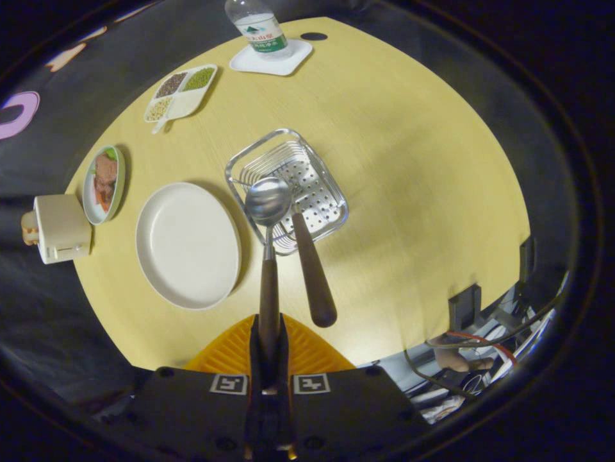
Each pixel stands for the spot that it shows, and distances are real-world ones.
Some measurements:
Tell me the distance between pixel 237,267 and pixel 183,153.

238 mm

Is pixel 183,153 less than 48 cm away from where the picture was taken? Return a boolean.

true

